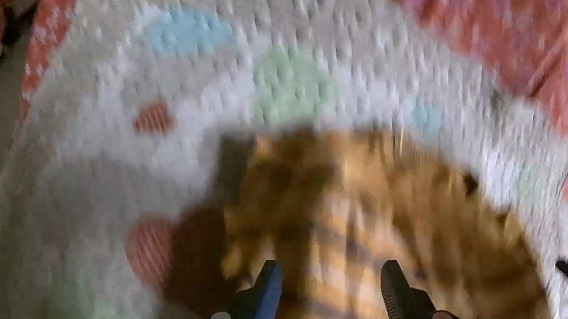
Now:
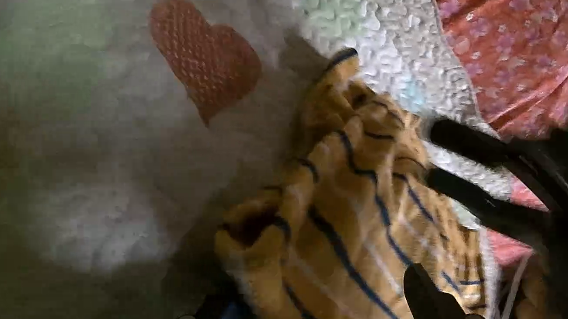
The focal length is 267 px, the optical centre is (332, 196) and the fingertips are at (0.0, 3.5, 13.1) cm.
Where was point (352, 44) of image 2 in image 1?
[332, 109]
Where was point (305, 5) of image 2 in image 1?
[259, 108]
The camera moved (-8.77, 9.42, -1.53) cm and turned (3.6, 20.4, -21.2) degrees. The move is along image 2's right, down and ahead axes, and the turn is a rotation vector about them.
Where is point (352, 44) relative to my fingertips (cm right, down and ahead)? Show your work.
Match in image 1: (332, 109)
Lens distortion: significant, but it mostly cancels in the depth
Without the rotation = (332, 109) rotated by (-3.6, -20.4, 21.2) degrees = (266, 112)
Shift in x = 266 - 352 = -86 px
Pixels from centre = 266 - 332 = -66 px
Depth = (focal length · move right - pixels from centre · move ahead) / shift = (267 · (-8.77) - (-66) · (-1.53)) / (-86) = (-2341.59 - 100.98) / (-86) = -2442.57 / (-86) = 28.4 cm
Right of the camera ≈ 2.4 cm
Down from the camera ≈ -18.3 cm
Offset = (right, down, depth) - fingertips = (2.4, -18.3, 28.4) - (0.0, 3.5, 13.1) = (2.4, -21.8, 15.3) cm
Is that point where the fingertips would close? no
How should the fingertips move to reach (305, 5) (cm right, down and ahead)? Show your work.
Match in image 1: (259, 108)
Lens distortion: significant, but it mostly cancels in the depth
Without the rotation = (259, 108) rotated by (-3.6, -20.4, 21.2) degrees = (188, 72)
Shift in x = 188 - 305 = -117 px
Pixels from centre = 188 - 332 = -144 px
Depth = (focal length · move right - pixels from centre · move ahead) / shift = (267 · (-8.77) - (-144) · (-1.53)) / (-117) = (-2341.59 - 220.32) / (-117) = -2561.91 / (-117) = 21.9 cm
Right of the camera ≈ -2.8 cm
Down from the camera ≈ -19.4 cm
Offset = (right, down, depth) - fingertips = (-2.8, -19.4, 21.9) - (0.0, 3.5, 13.1) = (-2.8, -22.9, 8.8) cm
Is that point where the fingertips would close? no
